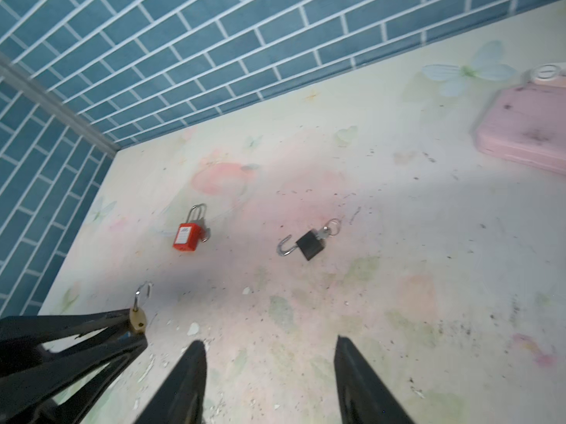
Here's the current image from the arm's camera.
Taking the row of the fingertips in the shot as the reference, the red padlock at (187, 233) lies above it.
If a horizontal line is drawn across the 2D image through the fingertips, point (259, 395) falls below it.
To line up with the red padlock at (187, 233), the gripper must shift left.
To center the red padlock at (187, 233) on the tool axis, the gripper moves 5.5 in left and 6.8 in down.
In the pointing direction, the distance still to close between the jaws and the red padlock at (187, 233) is 13.5 in.
